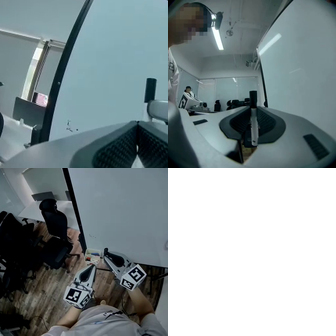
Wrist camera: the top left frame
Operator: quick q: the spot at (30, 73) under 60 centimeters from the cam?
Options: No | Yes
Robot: No
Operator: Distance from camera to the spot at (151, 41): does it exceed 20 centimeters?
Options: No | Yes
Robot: Yes
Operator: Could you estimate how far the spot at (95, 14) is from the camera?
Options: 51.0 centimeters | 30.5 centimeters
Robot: 30.5 centimeters
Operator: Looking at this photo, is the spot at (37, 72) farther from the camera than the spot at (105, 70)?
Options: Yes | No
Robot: Yes
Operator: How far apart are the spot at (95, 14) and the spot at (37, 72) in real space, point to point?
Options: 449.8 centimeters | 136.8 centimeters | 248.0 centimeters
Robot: 136.8 centimeters
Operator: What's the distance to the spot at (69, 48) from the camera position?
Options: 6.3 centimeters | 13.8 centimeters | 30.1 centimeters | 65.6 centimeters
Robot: 30.1 centimeters
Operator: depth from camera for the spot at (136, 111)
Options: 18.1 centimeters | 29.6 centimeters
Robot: 29.6 centimeters
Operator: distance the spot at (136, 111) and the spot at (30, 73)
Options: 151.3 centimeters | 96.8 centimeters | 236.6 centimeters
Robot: 151.3 centimeters
